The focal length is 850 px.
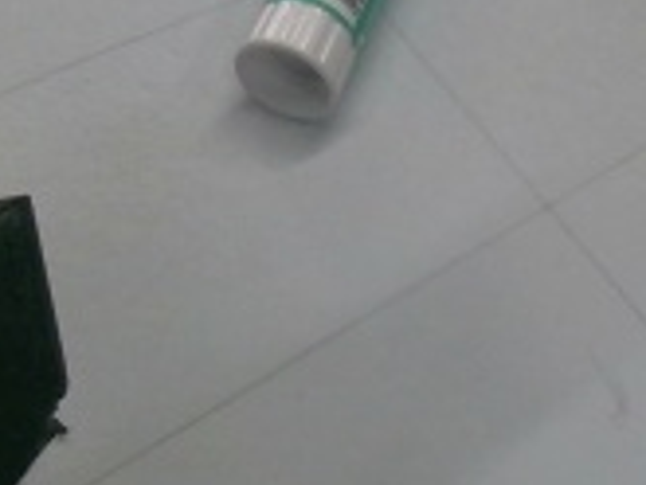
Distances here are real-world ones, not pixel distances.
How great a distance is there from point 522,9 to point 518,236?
73 mm

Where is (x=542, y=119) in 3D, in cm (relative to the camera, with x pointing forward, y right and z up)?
(21.9, 5.7, 3.2)

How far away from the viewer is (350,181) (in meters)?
0.205

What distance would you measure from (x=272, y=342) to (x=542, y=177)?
0.080 metres

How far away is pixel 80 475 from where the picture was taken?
0.169 m

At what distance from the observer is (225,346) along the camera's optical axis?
0.183 meters

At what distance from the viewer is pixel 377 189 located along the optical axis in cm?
20.5

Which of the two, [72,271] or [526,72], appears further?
[526,72]

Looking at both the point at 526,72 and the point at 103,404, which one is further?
the point at 526,72

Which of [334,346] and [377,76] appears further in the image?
[377,76]

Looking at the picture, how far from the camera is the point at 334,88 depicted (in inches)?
7.85

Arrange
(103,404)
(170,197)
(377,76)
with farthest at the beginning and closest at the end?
(377,76) > (170,197) > (103,404)

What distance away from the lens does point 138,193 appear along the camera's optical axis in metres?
0.200

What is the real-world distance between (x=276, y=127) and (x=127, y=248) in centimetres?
4.7

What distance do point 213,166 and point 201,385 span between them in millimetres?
54

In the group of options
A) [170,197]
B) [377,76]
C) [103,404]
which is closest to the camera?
[103,404]

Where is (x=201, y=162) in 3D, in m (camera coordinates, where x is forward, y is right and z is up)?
(0.205, -0.028, 0.018)

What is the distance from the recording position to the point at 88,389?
0.177 metres

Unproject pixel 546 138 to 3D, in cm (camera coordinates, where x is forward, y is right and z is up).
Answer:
(21.6, 5.7, 2.7)

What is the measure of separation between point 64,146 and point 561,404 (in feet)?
0.418

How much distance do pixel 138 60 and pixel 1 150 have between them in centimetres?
3.9

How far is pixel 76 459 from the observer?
0.170 meters

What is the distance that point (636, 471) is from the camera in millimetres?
175
